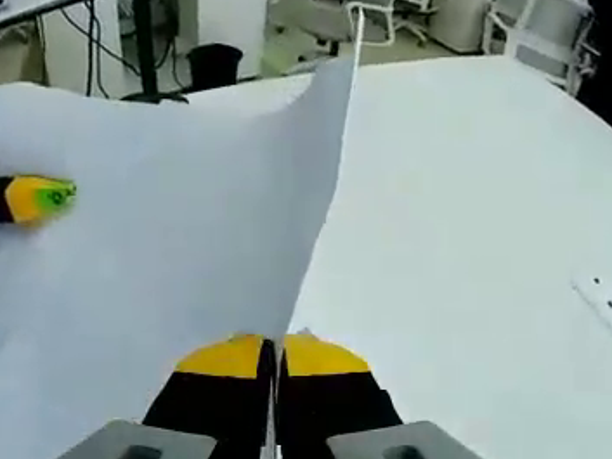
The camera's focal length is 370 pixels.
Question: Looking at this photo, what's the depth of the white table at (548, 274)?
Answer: approximately 0.308 m

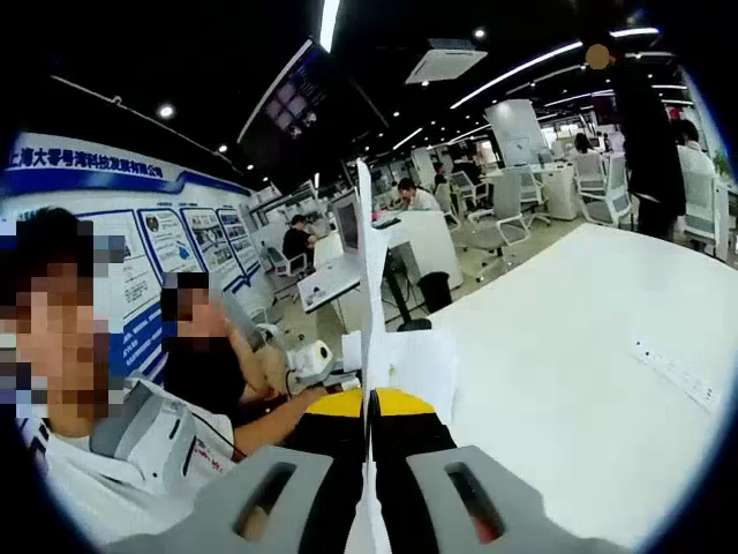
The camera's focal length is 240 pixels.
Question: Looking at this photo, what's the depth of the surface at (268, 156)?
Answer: approximately 0.807 m

